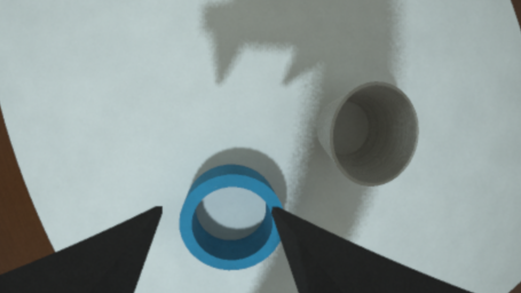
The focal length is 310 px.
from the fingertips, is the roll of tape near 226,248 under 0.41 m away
Yes.

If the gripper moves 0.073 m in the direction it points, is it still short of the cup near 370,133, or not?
Yes.

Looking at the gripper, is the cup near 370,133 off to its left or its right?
Right.

